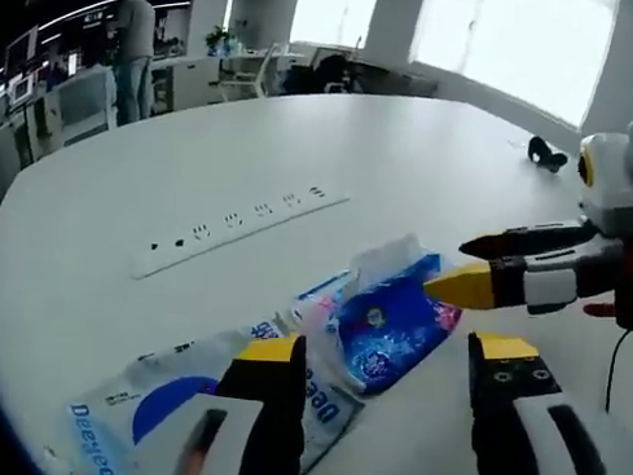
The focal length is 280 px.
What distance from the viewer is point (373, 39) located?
2.37m

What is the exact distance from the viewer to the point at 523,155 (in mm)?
715

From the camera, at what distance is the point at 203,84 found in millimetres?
2373

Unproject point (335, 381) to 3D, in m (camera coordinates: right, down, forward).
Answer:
(0.008, 0.094, 0.163)

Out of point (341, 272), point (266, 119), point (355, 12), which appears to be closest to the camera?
point (341, 272)

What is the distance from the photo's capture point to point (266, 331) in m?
0.20

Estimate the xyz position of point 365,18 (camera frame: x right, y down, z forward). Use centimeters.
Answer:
(40.8, -250.5, 238.6)

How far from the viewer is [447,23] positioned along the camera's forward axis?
171.3 centimetres

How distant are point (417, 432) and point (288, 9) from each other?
489.1 cm

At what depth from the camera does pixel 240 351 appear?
18.7 centimetres

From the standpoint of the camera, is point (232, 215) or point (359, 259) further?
point (232, 215)

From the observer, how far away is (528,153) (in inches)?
27.95

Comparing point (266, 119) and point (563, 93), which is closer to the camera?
point (266, 119)

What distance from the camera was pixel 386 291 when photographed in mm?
218

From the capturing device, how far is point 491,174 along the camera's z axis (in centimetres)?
52.3

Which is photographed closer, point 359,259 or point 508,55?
point 359,259

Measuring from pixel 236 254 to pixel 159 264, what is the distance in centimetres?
8.8

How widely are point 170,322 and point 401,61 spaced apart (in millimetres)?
2857

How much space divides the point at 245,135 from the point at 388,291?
1.493ft

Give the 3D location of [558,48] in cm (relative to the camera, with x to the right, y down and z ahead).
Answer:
(168.9, -142.6, 104.3)

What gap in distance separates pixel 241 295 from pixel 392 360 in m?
0.14

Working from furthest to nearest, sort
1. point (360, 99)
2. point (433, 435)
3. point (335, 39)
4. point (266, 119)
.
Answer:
point (335, 39), point (360, 99), point (266, 119), point (433, 435)

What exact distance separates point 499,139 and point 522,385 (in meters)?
1.06
